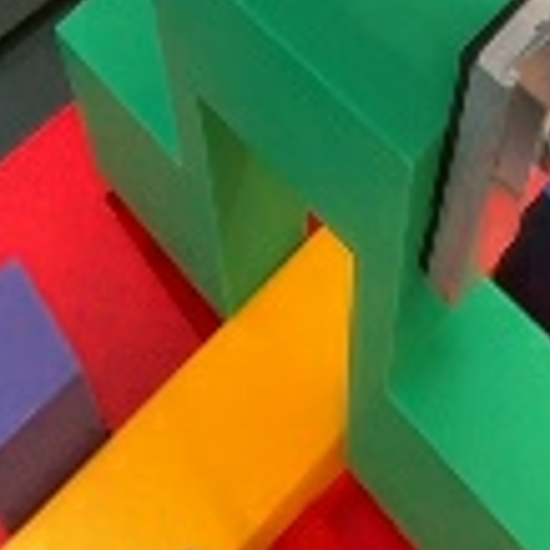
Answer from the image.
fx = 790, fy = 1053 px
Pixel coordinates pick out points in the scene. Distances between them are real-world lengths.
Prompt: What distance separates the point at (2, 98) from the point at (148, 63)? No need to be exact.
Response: 7 inches

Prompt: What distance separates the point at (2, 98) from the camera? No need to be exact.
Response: 14 inches

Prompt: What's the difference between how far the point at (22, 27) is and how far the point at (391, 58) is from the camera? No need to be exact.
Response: 10 inches

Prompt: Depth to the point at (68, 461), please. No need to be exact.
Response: 8 inches

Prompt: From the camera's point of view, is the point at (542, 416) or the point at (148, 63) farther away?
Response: The point at (148, 63)

